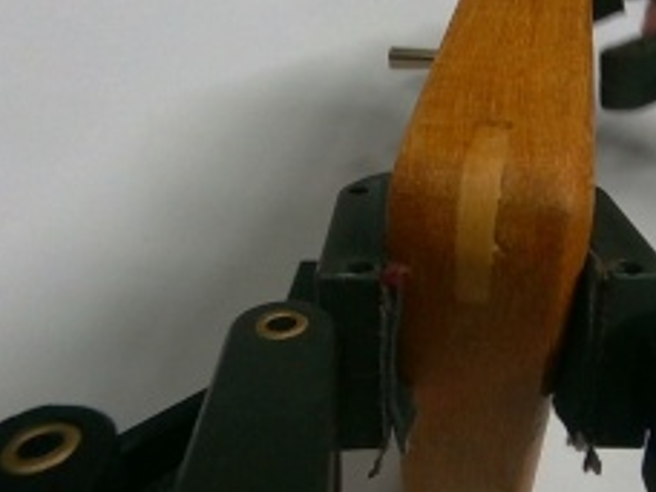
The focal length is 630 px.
> How much distance separates the camera from the surface at (352,199)? Measure in cm. A rough figure will do. Digits only.
10
> Estimate the distance between the camera and the small metal pin at (410,58). Measure in cm. A rough figure will do. Digits only.
28
> I want to know how far the surface at (269,139) is from the camera. Measure in cm. A rough figure will do. Digits only.
23
> Depth of the surface at (47,116) from the viewer? Measure in cm. A rough figure will do. Digits only.
20
